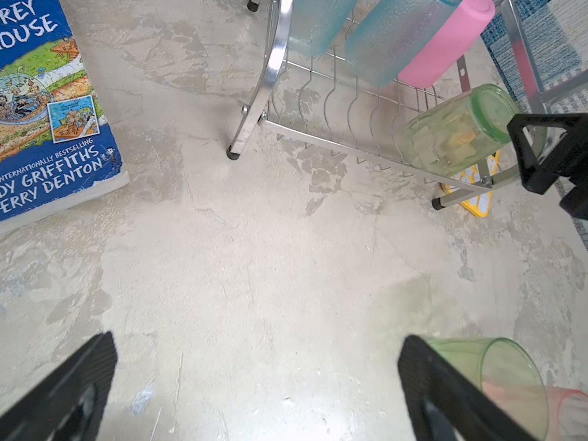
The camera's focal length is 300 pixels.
1. Cutting a strip off one side of this photo to lose the opaque pink tumbler but keep the book, which side should I cut, right or left?
right
2. If the gripper and the opaque pink tumbler were listed in the camera's left-to-right order, would the opaque pink tumbler come first?
no
3. If you kept only the pixel columns with index below width / 2, would the book still be visible?
yes
4. A horizontal line sweeps up the photo from the bottom edge. Which of the opaque pink tumbler or the book does it touch first?
the book
